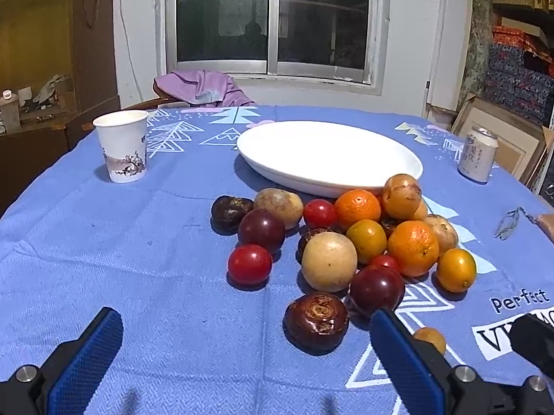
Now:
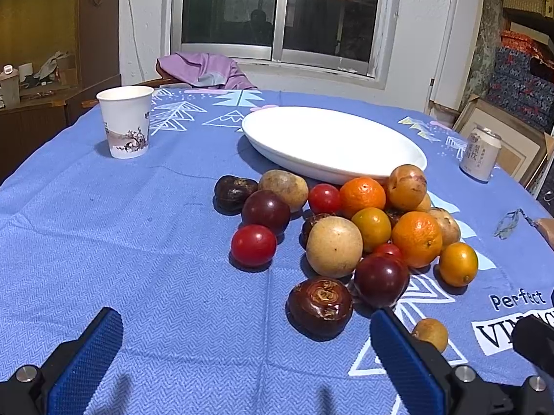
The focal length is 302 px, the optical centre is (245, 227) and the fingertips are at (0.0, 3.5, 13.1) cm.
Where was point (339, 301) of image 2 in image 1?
[334, 316]
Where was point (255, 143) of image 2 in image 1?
[250, 161]
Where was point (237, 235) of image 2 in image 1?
[233, 255]
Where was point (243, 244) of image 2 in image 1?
[240, 263]
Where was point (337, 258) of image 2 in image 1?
[332, 273]
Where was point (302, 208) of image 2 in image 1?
[298, 224]
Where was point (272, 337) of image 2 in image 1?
[270, 354]
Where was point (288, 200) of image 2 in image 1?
[283, 218]
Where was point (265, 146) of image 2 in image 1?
[260, 164]
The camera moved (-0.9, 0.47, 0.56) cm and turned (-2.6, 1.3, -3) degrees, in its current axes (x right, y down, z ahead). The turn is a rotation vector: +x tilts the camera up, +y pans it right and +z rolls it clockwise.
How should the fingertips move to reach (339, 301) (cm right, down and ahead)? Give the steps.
In image 1: (334, 316)
Lens distortion: small
Corrected for the turn = (334, 316) rotated by (2.6, -1.3, 3) degrees = (321, 305)
Shift in x = 321 - 339 = -18 px
Pixels from centre = 321 - 245 = 76 px
Depth = (focal length × move right - pixels from centre × move ahead) / shift = (302 × (-0.9) - 76 × 0.56) / (-18) = (-271.8 - 42.56) / (-18) = -314.36 / (-18) = 17.5 cm
Right of the camera ≈ 5.8 cm
Down from the camera ≈ 4.6 cm
Offset = (right, down, depth) - fingertips = (5.8, 4.6, 17.5) - (0.0, 3.5, 13.1) = (5.8, 1.1, 4.4) cm
Between the fingers? no
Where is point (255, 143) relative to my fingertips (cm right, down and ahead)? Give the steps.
In image 1: (250, 161)
Lens distortion: small
Corrected for the turn = (250, 161) rotated by (2.6, -1.3, 3) degrees = (247, 147)
Shift in x = 247 - 255 = -8 px, too small to triangulate
Depth by eye ≈ 34.0 cm
Right of the camera ≈ 1.1 cm
Down from the camera ≈ -9.7 cm
Offset = (right, down, depth) - fingertips = (1.1, -9.7, 34.0) - (0.0, 3.5, 13.1) = (1.1, -13.2, 20.9) cm
Between the fingers? no
